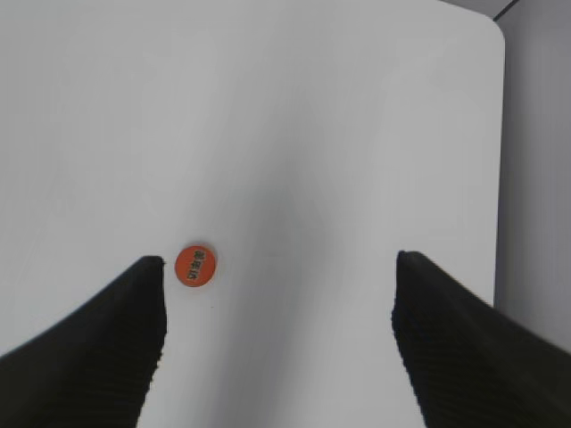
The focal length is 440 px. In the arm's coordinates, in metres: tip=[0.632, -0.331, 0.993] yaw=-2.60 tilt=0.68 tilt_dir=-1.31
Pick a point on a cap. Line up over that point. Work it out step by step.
Cap: pixel (195, 264)
Spot straight below the gripper: (218, 294)
Gap right in the picture ≈ -0.017 m
Gap up in the picture ≈ 0.021 m
Picture right, in the arm's axes = (cos(yaw), sin(yaw)) = (cos(-2.60), sin(-2.60)) = (-0.857, -0.516)
Picture up, in the arm's axes = (-sin(yaw), cos(yaw)) = (0.516, -0.857)
Move = gap right × picture right + gap up × picture up = -0.017 × (-0.857, -0.516) + 0.021 × (0.516, -0.857) = (0.025, -0.009) m
Target = tip + move = (0.632, -0.331) + (0.025, -0.009) = (0.657, -0.340) m
Distance to move = √(0.025² + (-0.009)²) = 0.027 m
Lined up already (within 0.02 m)? 0.027 ≥ 0.02, so no
